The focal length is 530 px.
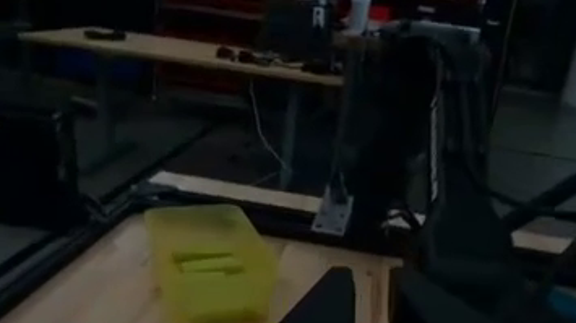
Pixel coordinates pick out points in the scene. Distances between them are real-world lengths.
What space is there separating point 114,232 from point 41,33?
8.899 feet

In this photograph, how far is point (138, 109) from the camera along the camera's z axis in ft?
15.050

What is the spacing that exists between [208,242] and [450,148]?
16.11 inches

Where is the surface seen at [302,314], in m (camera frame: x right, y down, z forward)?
(0.002, 0.024, 0.081)

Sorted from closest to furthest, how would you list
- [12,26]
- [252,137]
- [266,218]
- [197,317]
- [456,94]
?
1. [456,94]
2. [197,317]
3. [266,218]
4. [12,26]
5. [252,137]

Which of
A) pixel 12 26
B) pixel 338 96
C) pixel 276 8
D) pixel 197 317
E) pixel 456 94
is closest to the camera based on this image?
pixel 456 94

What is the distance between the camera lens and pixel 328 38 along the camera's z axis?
9.308 ft

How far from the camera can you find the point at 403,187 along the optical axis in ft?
2.437

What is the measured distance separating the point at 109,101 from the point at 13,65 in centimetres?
68.2

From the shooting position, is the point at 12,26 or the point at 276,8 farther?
the point at 12,26

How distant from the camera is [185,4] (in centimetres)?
379.6

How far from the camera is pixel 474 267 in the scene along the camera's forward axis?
1.101ft

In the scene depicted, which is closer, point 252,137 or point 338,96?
point 338,96

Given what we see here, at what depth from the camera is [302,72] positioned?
2849 millimetres

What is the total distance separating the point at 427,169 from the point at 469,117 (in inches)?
2.15

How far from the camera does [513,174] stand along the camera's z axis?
3.894 m

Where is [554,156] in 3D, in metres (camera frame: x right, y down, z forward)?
(2.280, -0.043, 4.350)

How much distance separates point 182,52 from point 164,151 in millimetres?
909

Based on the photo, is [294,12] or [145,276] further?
[294,12]

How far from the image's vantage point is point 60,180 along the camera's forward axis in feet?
8.064

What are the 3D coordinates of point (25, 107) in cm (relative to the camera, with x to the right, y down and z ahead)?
(-114.3, -22.9, 239.7)

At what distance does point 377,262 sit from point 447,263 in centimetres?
42.1

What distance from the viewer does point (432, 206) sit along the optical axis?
1.209 feet
